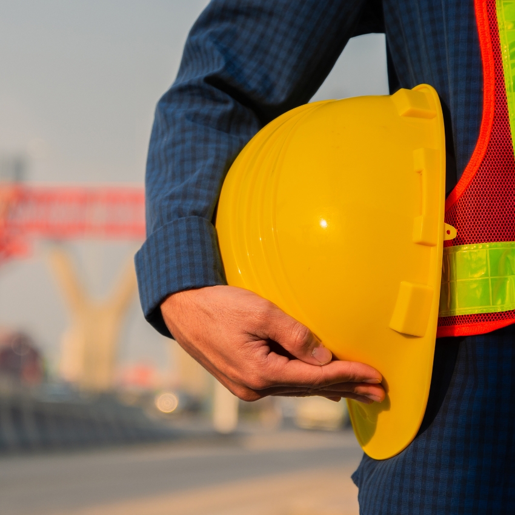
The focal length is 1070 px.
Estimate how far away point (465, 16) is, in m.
0.814
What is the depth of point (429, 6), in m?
0.840
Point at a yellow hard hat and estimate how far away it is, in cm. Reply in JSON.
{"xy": [349, 239], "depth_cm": 80.3}
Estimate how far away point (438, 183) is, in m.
0.797
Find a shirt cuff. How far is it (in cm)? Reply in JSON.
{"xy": [177, 263], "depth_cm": 82.1}
